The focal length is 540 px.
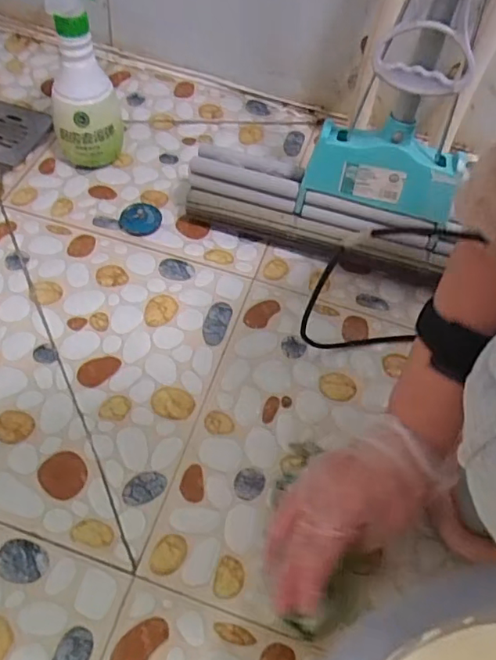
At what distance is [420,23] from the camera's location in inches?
15.84

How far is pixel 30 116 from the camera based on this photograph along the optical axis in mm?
668

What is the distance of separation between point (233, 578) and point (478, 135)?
0.64m

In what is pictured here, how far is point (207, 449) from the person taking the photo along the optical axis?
45.7cm

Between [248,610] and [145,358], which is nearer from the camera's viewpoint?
[248,610]

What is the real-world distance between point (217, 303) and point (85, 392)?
0.507 feet

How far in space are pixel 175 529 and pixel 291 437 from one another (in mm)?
123

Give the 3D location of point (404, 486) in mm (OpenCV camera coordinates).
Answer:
(105, 105, 370)

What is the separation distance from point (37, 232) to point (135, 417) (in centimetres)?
24.7

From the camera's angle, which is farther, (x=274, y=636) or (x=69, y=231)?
(x=69, y=231)

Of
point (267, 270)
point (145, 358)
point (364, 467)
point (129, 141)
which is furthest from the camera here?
point (129, 141)

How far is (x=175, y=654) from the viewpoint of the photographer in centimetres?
37.3

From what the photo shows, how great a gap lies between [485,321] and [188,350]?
0.26m

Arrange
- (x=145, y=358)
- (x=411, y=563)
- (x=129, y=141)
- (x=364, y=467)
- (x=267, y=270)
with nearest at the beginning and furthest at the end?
(x=364, y=467), (x=411, y=563), (x=145, y=358), (x=267, y=270), (x=129, y=141)

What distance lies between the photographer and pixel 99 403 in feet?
1.54

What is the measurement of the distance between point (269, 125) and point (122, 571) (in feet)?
1.81

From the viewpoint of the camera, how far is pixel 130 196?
0.61 m

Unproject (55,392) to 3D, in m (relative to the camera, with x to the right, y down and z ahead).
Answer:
(-0.169, 0.054, 0.469)

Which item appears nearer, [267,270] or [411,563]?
[411,563]

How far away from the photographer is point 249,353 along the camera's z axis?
0.51 meters

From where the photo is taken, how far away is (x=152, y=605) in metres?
0.39

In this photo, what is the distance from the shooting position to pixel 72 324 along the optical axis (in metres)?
0.51

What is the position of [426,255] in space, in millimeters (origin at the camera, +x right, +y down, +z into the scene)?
(182, -76, 556)
